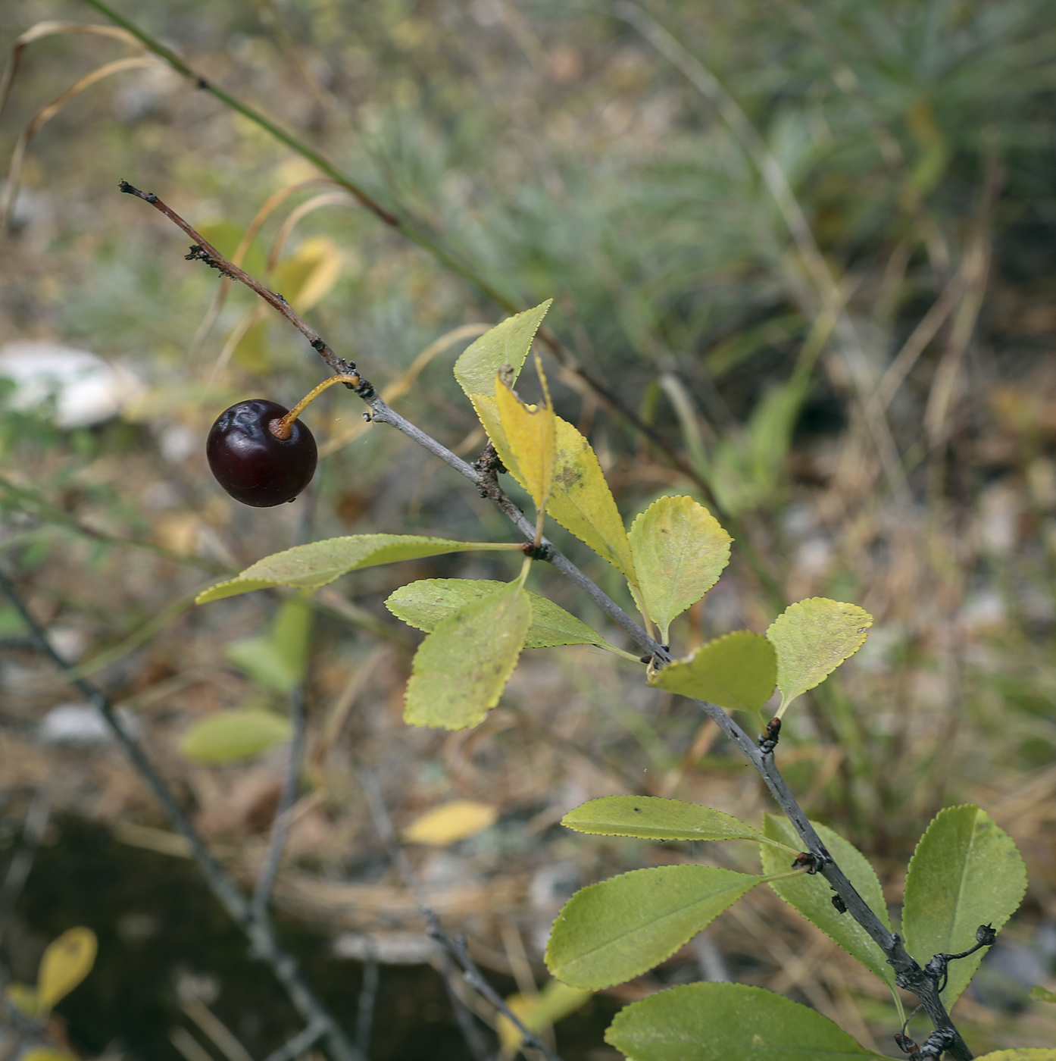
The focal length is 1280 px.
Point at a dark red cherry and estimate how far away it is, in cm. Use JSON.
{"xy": [260, 454], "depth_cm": 16.8}
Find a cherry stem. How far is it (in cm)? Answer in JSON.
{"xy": [304, 402], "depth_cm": 16.4}
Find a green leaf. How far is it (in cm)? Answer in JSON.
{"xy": [335, 562], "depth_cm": 15.0}
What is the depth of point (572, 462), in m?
0.167
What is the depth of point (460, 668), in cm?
15.0
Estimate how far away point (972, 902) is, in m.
0.179
